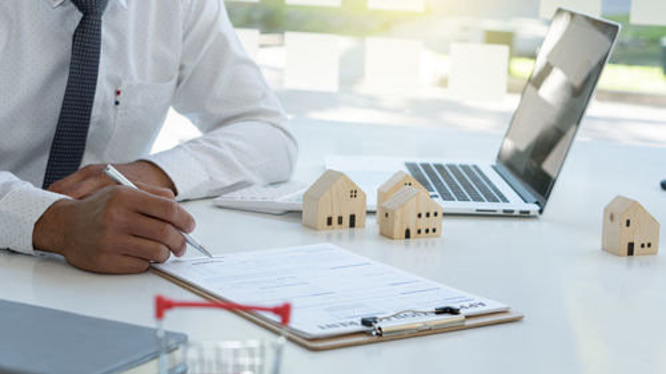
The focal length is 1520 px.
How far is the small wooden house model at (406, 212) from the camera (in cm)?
168.0
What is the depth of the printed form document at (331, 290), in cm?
143.9
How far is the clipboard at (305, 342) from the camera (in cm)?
134.2
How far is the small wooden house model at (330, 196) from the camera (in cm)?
171.0
